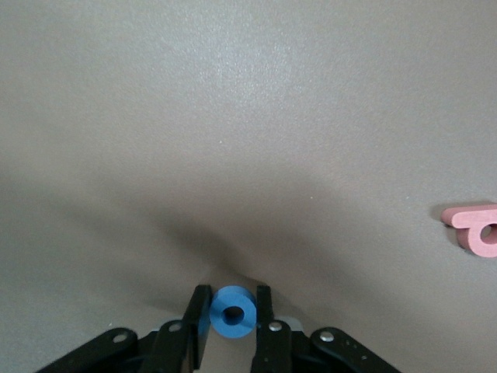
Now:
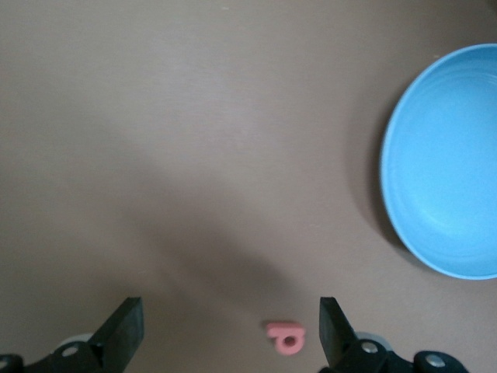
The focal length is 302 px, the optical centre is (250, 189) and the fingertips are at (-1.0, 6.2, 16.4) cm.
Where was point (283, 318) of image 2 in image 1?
[471, 198]
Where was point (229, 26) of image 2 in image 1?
out of view
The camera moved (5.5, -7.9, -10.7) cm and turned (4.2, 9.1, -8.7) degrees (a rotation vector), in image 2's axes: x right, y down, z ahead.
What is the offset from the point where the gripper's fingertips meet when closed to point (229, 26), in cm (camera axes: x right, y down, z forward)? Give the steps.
Same point in image 1: out of view, so can't triangulate
Depth by eye ≈ 23.4 cm
Right of the camera ≈ -1.7 cm
Down from the camera ≈ -12.8 cm
Offset = (right, down, depth) − fingertips = (-1.7, -12.8, 23.4) − (-1.0, 6.2, 16.4) = (-0.7, -19.0, 7.0) cm
Would closing now pinch that exact spot? no
